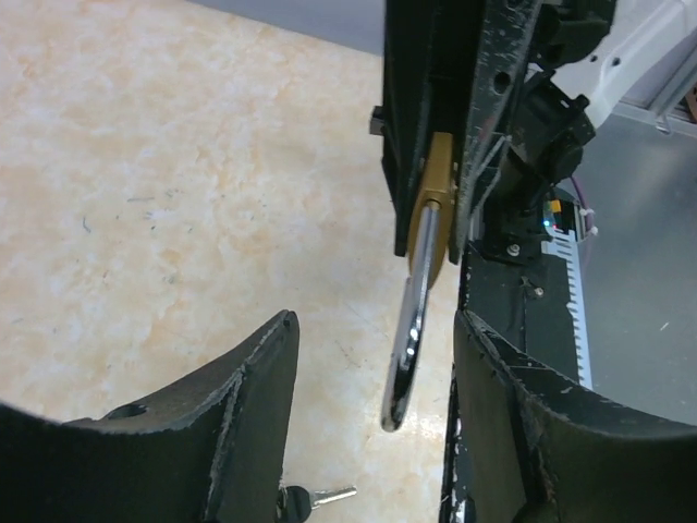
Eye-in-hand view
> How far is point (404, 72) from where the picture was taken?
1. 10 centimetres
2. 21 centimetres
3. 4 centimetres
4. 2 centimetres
2. 21 centimetres
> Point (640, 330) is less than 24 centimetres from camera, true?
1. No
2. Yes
1. No
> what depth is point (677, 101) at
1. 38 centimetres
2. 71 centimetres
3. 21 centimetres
2. 71 centimetres
